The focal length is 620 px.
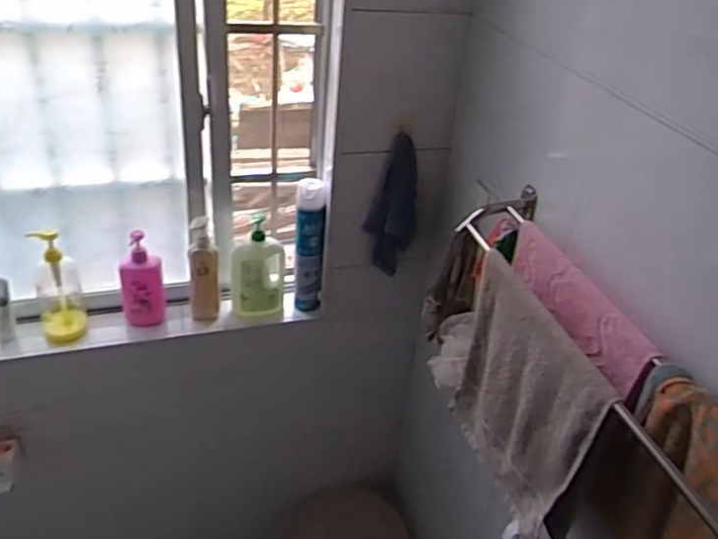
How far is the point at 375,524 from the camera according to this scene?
186.0 centimetres

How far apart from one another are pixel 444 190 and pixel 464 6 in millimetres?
401

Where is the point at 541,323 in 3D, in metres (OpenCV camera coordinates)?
(0.261, 0.075, 0.882)

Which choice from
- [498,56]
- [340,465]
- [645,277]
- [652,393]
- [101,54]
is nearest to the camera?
[652,393]

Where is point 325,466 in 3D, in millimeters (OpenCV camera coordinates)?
(-90, 554, 1850)

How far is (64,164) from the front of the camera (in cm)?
135.6

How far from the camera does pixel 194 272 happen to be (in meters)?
1.459

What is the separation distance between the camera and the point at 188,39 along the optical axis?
1233 mm

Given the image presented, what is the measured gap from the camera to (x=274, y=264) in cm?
150.3

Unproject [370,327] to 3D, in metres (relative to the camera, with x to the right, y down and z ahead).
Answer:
(0.033, 0.146, 1.632)

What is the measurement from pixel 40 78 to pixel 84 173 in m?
0.223

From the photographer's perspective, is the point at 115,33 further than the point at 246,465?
No

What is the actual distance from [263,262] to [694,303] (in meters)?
0.963

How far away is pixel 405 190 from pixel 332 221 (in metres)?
0.181

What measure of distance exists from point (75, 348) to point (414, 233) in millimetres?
832

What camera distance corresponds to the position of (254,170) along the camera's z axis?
2.052 metres

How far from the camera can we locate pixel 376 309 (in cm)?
159.0

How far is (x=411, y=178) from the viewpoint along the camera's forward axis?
1385 millimetres

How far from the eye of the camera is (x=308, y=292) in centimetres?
157.3

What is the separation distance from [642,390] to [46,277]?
1.200m

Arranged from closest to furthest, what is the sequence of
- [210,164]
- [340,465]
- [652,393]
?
[652,393], [210,164], [340,465]

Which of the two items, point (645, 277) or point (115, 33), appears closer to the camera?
point (645, 277)
